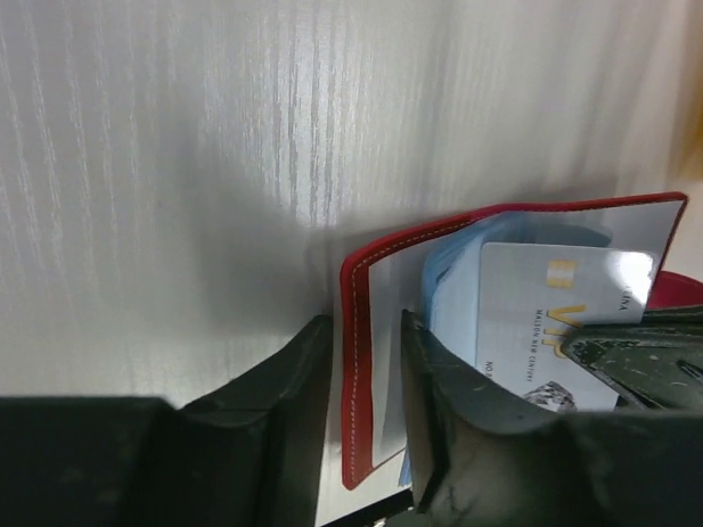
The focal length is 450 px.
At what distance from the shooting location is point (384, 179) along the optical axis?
0.14 meters

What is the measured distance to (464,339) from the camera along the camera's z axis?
16.4 centimetres

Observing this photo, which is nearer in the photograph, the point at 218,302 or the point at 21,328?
the point at 21,328

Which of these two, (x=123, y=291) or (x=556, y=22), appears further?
(x=556, y=22)

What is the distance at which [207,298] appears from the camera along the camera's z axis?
126 millimetres

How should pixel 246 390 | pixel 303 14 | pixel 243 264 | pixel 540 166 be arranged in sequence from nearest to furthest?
pixel 246 390 → pixel 303 14 → pixel 243 264 → pixel 540 166

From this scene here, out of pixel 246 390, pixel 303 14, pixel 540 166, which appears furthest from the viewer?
pixel 540 166

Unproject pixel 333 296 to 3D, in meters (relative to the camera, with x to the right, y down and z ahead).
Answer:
(-0.006, 0.011, 0.147)

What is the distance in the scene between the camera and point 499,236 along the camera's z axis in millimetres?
156

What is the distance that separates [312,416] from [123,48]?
87 mm

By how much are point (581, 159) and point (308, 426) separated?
0.503 feet

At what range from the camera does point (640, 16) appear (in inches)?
6.25

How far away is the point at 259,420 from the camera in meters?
0.06

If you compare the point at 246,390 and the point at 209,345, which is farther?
the point at 209,345

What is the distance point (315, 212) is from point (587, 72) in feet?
0.37

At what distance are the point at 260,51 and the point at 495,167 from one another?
0.296ft

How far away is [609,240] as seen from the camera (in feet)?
0.55

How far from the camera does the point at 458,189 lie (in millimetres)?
153

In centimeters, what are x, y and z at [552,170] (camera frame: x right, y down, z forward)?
(7.8, -3.6, 17.1)

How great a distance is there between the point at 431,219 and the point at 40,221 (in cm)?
11.1

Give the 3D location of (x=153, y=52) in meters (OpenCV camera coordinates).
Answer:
(-0.042, -0.045, 0.096)

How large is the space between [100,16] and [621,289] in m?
0.16

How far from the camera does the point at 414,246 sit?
148 mm
